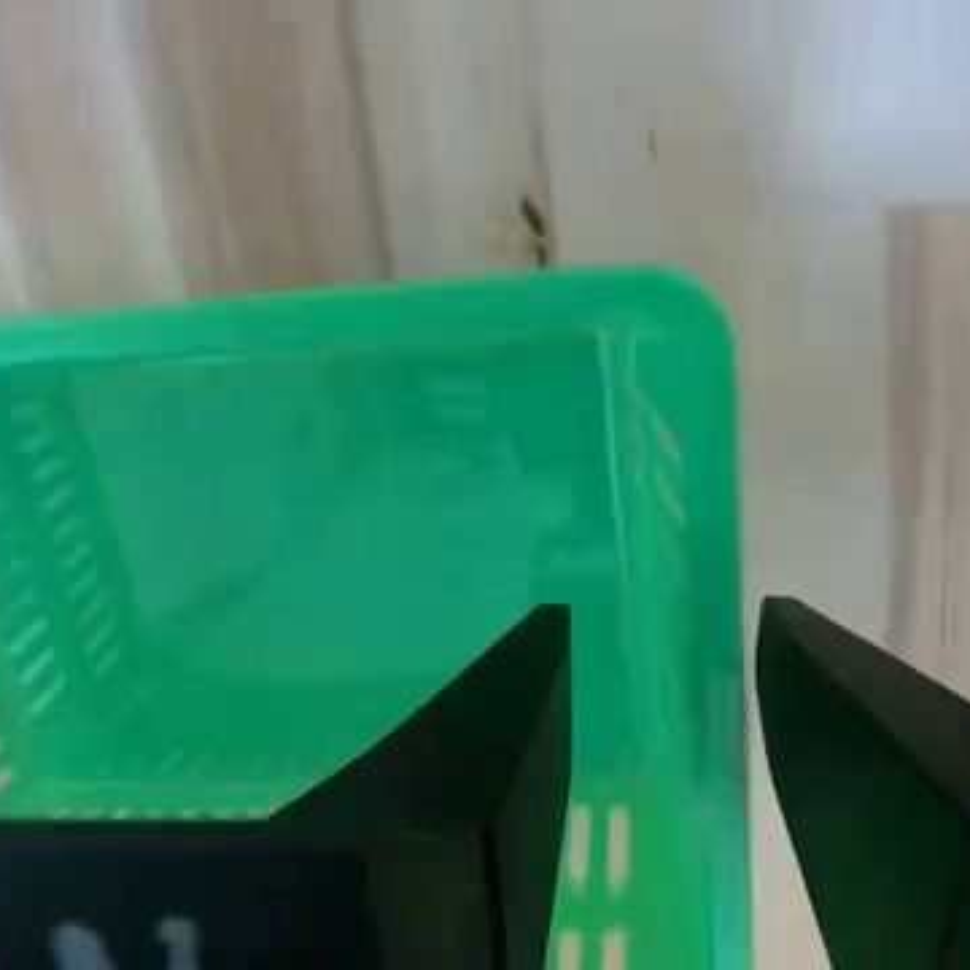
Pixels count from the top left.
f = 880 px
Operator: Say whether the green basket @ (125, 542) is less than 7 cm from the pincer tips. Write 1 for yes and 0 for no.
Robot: 0
